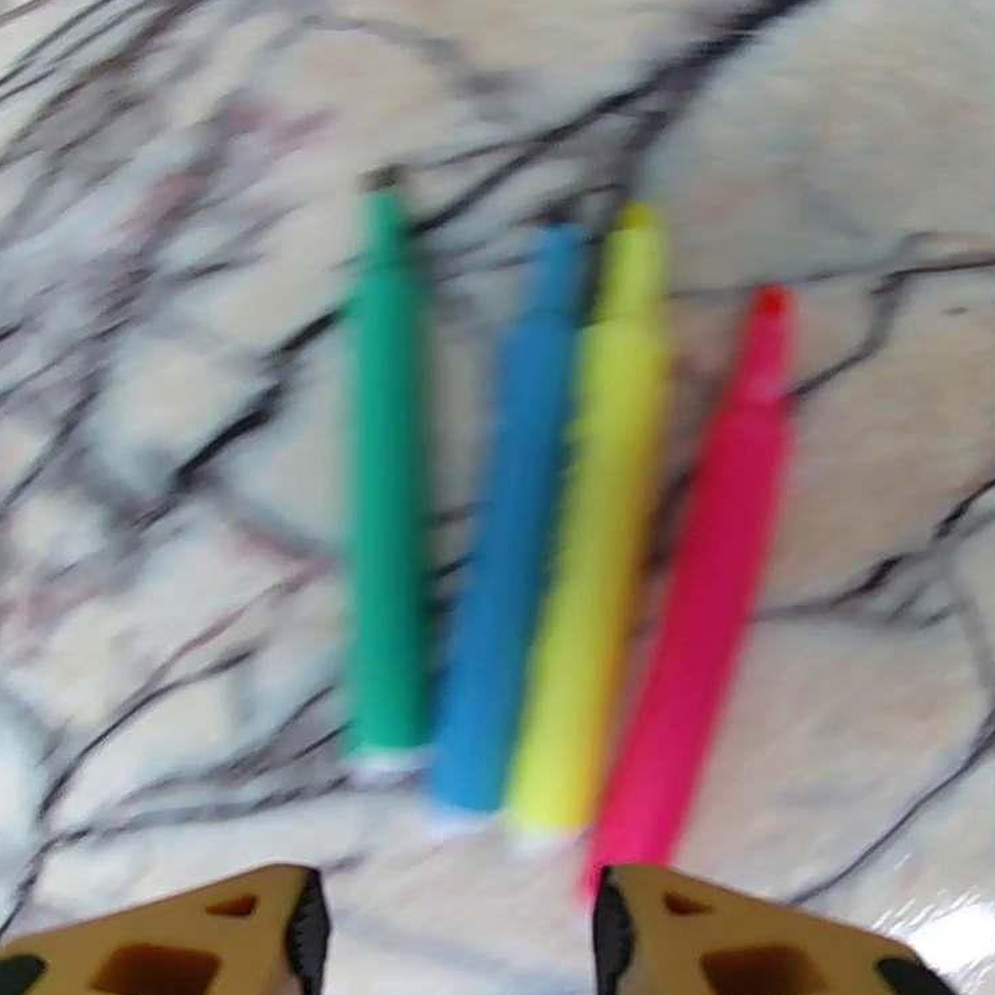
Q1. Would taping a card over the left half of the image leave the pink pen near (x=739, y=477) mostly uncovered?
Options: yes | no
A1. yes

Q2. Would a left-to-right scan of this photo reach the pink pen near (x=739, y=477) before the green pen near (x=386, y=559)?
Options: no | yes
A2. no

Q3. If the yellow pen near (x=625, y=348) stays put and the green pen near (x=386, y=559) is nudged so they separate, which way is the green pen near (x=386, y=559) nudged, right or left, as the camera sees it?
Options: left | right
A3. left

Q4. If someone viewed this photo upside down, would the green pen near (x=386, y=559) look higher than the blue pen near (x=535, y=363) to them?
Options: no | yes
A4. yes

